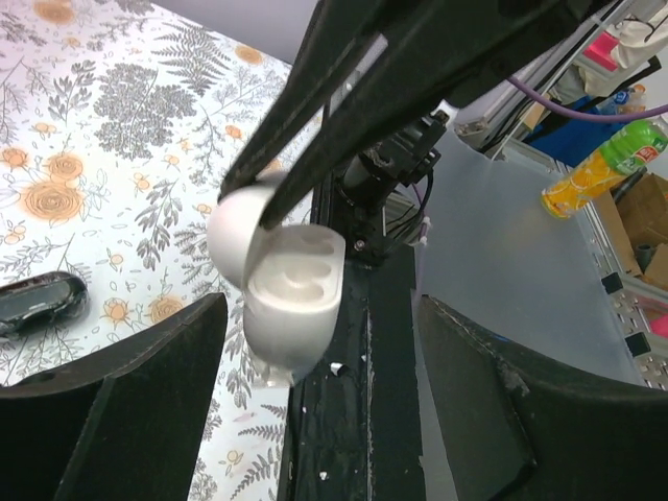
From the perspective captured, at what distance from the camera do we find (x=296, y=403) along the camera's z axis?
35.0 centimetres

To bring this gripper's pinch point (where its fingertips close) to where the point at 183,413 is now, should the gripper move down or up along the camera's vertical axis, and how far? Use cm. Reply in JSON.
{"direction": "down", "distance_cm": 2.3}

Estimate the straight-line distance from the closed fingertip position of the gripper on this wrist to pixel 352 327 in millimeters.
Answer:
270

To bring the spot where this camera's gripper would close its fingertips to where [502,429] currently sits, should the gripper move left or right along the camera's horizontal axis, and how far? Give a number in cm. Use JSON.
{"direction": "right", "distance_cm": 3.6}

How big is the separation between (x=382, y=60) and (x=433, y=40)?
0.01m

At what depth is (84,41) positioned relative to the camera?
0.47 metres

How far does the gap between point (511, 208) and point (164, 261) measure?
551 mm

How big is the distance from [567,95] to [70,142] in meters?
1.63

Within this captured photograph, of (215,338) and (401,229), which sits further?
(401,229)

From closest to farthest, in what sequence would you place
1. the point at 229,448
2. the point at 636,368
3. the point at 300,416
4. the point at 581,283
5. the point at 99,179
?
the point at 229,448, the point at 300,416, the point at 99,179, the point at 636,368, the point at 581,283

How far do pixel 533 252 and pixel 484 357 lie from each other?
60.9 centimetres

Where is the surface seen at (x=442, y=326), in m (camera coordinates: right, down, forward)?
(0.035, 0.022, 0.123)

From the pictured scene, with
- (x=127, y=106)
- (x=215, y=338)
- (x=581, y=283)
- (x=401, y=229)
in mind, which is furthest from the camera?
(x=581, y=283)

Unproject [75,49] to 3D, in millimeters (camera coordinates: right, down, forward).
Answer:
(-284, -232, 459)

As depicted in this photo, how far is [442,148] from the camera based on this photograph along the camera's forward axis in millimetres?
680

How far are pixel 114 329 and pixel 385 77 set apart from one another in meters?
0.30

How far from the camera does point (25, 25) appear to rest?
0.45 metres

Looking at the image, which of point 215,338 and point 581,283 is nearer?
point 215,338

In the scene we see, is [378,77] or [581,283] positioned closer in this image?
[378,77]

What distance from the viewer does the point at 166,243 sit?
37.5 centimetres

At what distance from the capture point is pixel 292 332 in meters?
0.10

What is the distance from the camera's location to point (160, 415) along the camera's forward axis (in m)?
0.09

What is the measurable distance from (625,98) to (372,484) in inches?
103.12

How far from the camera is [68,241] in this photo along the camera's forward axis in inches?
13.33

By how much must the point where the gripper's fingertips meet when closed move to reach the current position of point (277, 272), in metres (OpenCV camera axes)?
(-0.012, -0.013, -0.040)

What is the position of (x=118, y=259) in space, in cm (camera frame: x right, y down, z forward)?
(-17.7, 0.4, 34.8)

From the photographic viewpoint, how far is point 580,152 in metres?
1.97
